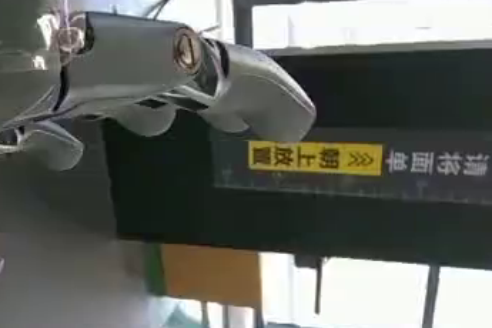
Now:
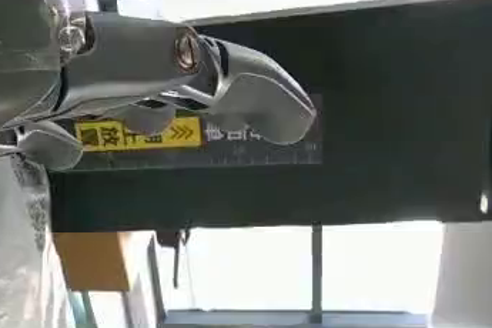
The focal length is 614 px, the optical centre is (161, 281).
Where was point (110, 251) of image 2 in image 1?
[247, 269]
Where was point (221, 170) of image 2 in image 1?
[397, 203]
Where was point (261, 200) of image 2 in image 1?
[437, 239]
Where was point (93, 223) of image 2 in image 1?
[249, 243]
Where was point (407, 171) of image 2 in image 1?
out of view
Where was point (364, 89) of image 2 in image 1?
out of view
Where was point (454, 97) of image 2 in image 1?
out of view
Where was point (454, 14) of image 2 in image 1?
out of view
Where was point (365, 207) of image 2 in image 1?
out of view
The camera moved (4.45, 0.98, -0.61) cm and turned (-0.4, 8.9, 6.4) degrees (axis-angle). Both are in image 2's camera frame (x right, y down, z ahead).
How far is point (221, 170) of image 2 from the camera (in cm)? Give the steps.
Same point in image 1: (397, 203)
Lens distortion: small
Without the rotation = (397, 203) rotated by (0.4, -8.9, -6.4) degrees = (284, 183)
Disparity in x = 284 - 221 = 63 px
Pixels from centre = 284 - 161 = 123 px
Depth = (focal length * move right - pixels from centre * move ahead) / disparity = (614 * 4.45 - 123 * (-0.61)) / 63 = (2732.3 - (-75.03)) / 63 = 2807.33 / 63 = 44.6 cm
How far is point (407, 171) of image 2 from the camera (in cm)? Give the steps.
Same point in image 1: out of view, so can't triangulate
Depth ≈ 41.2 cm
